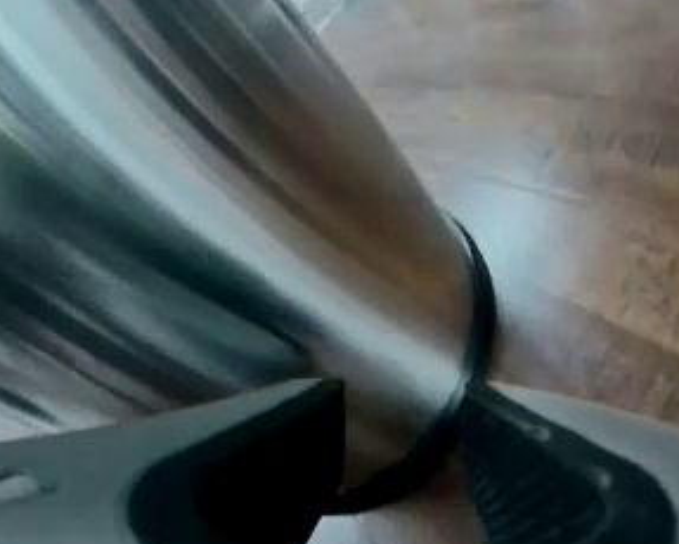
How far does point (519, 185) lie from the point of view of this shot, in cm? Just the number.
23.2
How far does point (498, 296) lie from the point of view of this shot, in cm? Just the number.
20.6
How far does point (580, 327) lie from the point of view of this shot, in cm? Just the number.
16.4
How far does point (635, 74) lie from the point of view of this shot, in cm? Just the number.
19.7
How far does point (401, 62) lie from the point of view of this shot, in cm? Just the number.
48.2
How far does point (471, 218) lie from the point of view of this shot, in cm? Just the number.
24.7
